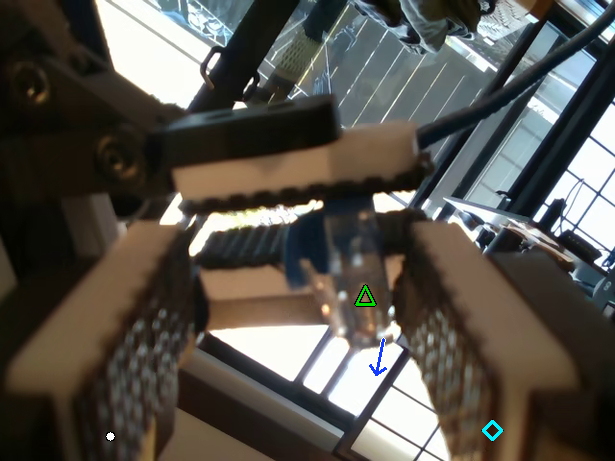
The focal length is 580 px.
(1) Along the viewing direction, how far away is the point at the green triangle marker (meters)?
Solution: 0.12 m.
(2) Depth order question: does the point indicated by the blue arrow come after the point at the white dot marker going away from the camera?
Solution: Yes
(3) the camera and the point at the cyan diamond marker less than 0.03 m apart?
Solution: No
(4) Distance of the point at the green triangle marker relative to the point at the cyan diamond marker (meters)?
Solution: Roughly 0.04 m in a straight line.
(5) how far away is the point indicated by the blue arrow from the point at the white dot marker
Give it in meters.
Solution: ~2.49 m
